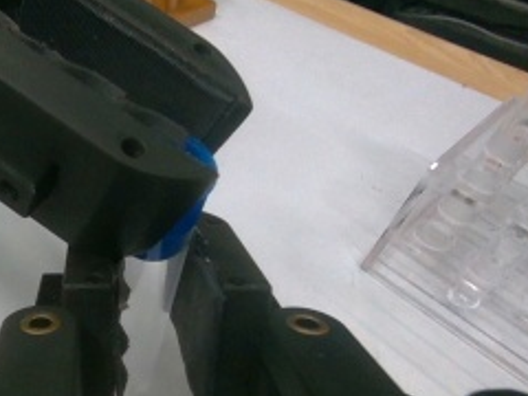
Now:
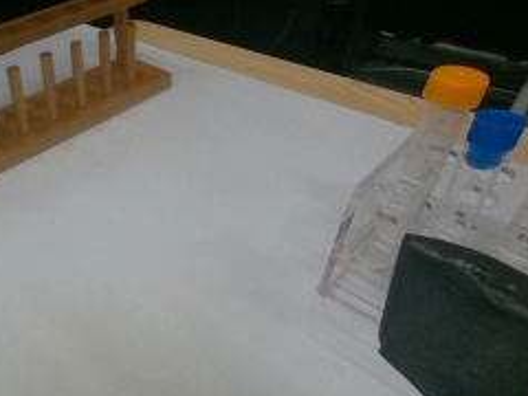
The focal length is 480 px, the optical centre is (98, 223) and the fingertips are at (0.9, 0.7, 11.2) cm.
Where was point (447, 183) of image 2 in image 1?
out of view
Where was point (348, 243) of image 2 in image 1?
[409, 219]
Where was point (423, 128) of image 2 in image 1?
[523, 100]
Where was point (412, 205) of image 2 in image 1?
[492, 187]
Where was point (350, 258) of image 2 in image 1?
[403, 235]
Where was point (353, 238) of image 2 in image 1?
[414, 215]
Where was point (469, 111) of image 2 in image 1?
out of view
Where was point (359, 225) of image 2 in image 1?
[425, 201]
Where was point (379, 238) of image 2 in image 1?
[440, 218]
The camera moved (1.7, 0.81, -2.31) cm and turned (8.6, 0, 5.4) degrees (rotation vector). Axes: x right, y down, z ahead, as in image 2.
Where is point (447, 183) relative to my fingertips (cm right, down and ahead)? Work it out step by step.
Match in image 1: out of view, so can't triangulate
Depth ≈ 22.5 cm
Right of the camera ≈ 16.6 cm
Down from the camera ≈ -1.9 cm
From the fingertips = (right, down, depth) - fingertips = (16.6, -1.9, 22.5) - (0.9, 0.7, 11.2) = (15.7, -2.6, 11.3) cm
If I closed now, would that point be between the fingertips? no
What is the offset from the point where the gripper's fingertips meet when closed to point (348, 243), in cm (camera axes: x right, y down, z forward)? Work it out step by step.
Match in image 1: (409, 219)
Lens distortion: small
With the camera's turn undone = (409, 219) rotated by (-8.6, 0, -5.4) degrees = (412, 262)
Parallax in x = 412 - 348 = 64 px
Pixels from centre = 412 - 98 = 314 px
Depth = (focal length * move right - pixels from centre * move ahead) / parallax = (480 * 1.7 - 314 * (-2.31)) / 64 = (816 - (-725.34)) / 64 = 1541.34 / 64 = 24.1 cm
Right of the camera = (x - centre x) * depth / focal length = (348 - 98) * 24.1 / 480 = 12.6 cm
Down from the camera = (y - centre y) * depth / focal length = (243 - 223) * 24.1 / 480 = 1.0 cm
From the fingertips = (right, down, depth) - fingertips = (12.6, 1.0, 24.1) - (0.9, 0.7, 11.2) = (11.7, 0.3, 12.9) cm
If I closed now, would that point be between the fingertips? no
